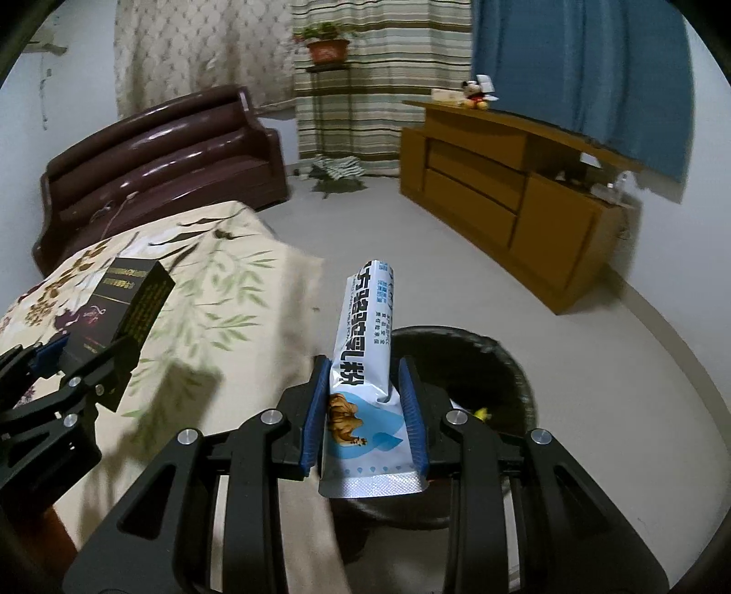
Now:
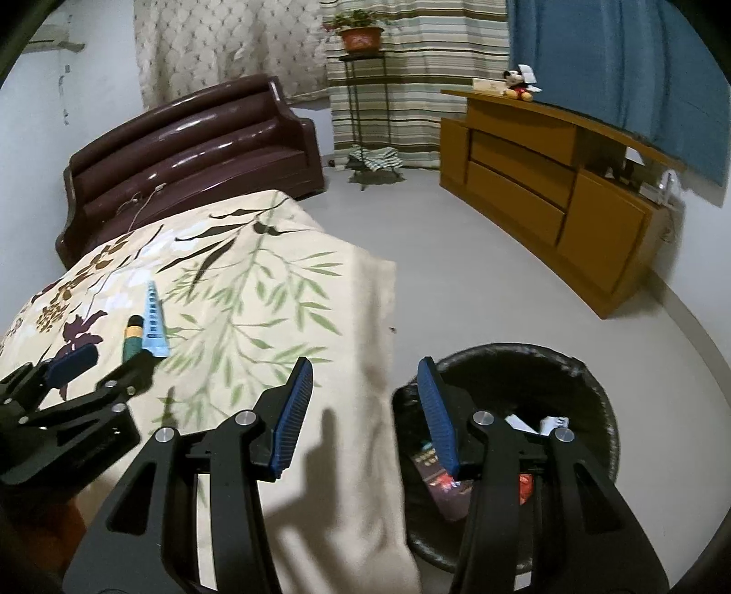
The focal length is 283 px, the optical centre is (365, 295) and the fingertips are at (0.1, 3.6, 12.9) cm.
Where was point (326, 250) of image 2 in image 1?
[266, 249]
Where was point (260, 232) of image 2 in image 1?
[218, 237]
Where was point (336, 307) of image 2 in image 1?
[268, 289]
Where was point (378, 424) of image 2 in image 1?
[295, 376]
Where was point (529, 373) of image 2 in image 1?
[448, 351]
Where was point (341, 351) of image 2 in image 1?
[267, 318]
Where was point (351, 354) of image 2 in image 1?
[274, 321]
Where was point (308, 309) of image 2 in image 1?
[247, 291]
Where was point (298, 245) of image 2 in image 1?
[246, 246]
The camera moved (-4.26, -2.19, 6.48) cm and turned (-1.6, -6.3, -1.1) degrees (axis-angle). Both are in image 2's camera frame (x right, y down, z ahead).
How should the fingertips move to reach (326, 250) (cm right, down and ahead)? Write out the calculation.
Match in image 1: (266, 249)
Lens distortion: too large to triangulate
Depth by eye: about 25.1 cm
Right of the camera = (x - centre x) * depth / focal length = (326 - 365) * 25.1 / 283 = -3.5 cm
Down from the camera = (y - centre y) * depth / focal length = (250 - 295) * 25.1 / 283 = -4.0 cm
Offset = (right, down, depth) - fingertips = (-3.5, -4.0, 25.1) - (0.1, 3.6, 12.9) = (-3.6, -7.6, 12.2) cm
Would closing now pinch that exact spot? no
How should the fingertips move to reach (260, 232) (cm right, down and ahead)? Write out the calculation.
Match in image 1: (218, 237)
Lens distortion: too large to triangulate
Depth by eye: about 32.2 cm
Right of the camera: about -12.9 cm
Down from the camera: about -7.7 cm
Offset = (right, down, depth) - fingertips = (-12.9, -7.7, 32.2) - (0.1, 3.6, 12.9) = (-13.0, -11.3, 19.3) cm
Would closing now pinch that exact spot? no
